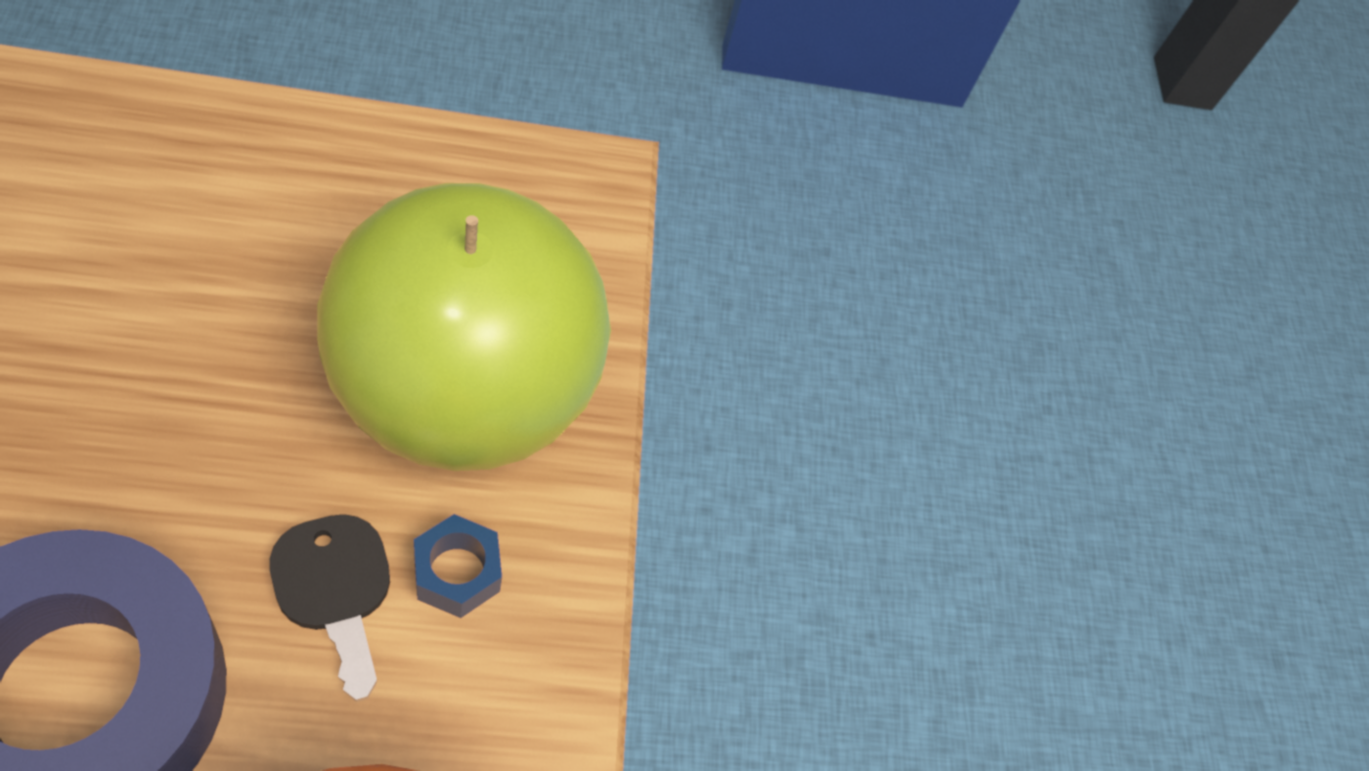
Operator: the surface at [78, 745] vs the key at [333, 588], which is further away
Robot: It's the key at [333, 588].
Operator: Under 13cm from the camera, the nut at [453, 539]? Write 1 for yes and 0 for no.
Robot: 0
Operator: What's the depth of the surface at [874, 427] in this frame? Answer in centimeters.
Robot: Approximately 138.5cm.
